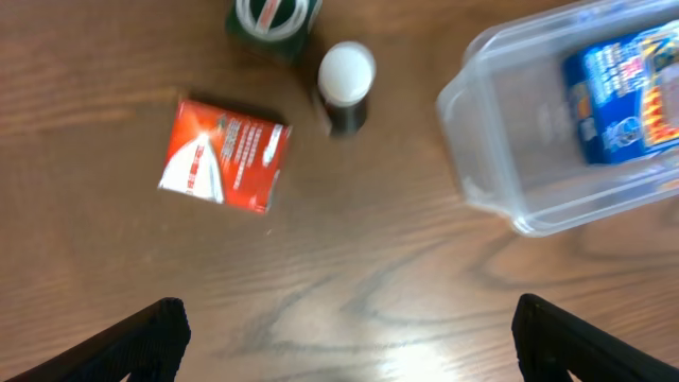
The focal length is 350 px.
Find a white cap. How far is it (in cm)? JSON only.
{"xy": [347, 65], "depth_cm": 18.8}
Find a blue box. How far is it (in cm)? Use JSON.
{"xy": [613, 69], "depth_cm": 27.9}
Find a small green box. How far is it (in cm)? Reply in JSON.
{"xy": [270, 22], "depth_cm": 27.0}
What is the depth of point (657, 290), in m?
0.322
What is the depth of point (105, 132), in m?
0.288
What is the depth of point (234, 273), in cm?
29.7
